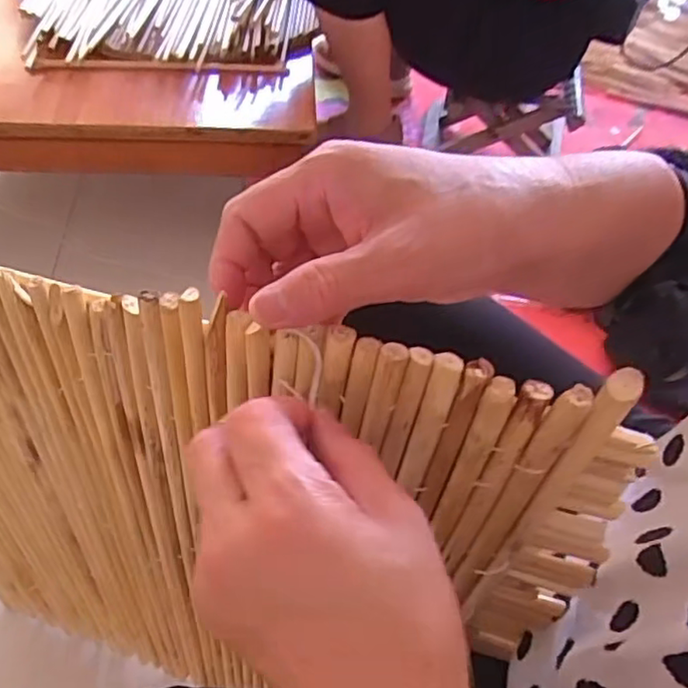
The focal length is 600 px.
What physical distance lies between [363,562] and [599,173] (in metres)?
0.181

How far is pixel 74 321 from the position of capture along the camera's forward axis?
0.269 metres

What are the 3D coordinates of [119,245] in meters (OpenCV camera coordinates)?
(-0.441, -0.187, 1.153)

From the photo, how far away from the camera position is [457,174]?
0.242 meters

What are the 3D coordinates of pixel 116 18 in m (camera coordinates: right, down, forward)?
(-0.361, -0.493, 0.973)

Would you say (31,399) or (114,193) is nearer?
(31,399)

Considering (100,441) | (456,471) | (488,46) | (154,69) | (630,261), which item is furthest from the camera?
(488,46)

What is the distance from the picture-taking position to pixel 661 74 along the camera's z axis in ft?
5.516

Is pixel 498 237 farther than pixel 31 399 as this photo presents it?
No

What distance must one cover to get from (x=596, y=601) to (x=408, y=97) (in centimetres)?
135.2

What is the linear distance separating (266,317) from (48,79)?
35.61 inches

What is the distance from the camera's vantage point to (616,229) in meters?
0.268

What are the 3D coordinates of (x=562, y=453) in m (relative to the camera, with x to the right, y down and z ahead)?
(0.077, 0.043, 0.239)

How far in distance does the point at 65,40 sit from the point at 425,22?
0.552 meters

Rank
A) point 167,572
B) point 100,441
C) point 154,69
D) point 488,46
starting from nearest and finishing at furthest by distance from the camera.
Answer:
point 100,441 → point 167,572 → point 154,69 → point 488,46

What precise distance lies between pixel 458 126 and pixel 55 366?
125.8cm

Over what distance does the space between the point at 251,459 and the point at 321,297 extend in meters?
0.067

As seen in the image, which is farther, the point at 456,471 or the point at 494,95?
the point at 494,95

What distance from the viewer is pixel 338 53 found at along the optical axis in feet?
3.605

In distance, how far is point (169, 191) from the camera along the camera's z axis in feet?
3.831

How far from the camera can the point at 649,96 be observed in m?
1.612

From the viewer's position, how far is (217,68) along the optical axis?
1.001 metres

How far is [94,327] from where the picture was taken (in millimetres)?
267
